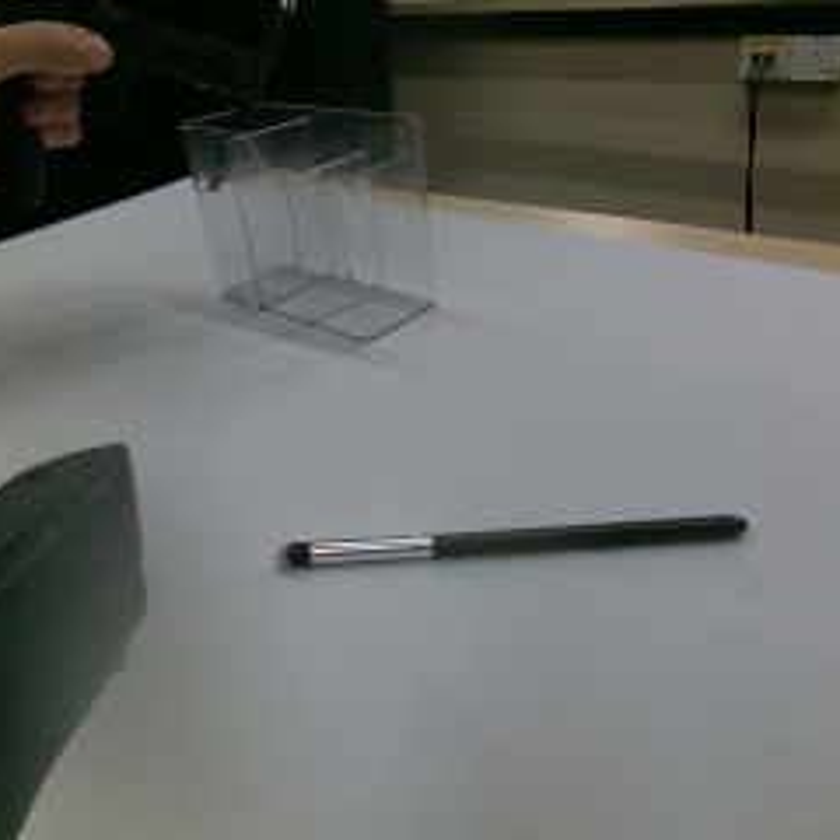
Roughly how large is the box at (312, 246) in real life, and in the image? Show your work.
True size ≈ 12.6 cm
Edge pixels: (301, 107), (319, 327)
Size in pixels = √((319 - 301)² + (327 - 107)²) = 221 px
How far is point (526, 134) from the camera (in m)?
1.637
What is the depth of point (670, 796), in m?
0.175
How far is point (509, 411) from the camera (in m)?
0.322
